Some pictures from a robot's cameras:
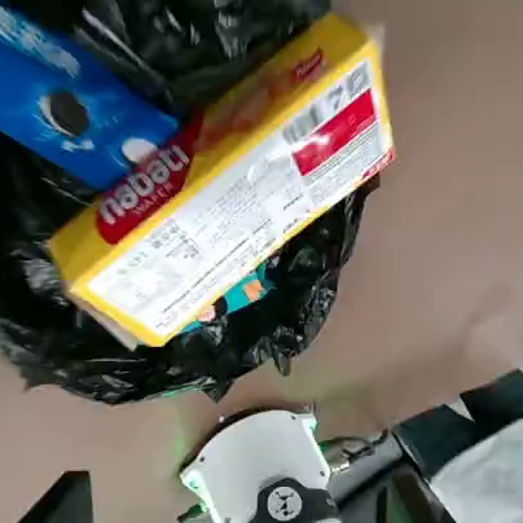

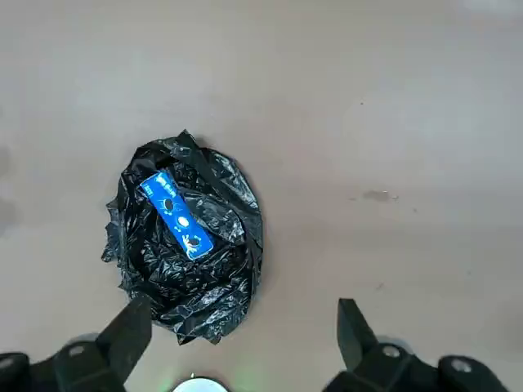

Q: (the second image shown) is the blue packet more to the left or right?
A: left
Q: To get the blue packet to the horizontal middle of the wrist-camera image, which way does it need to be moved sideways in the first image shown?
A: right
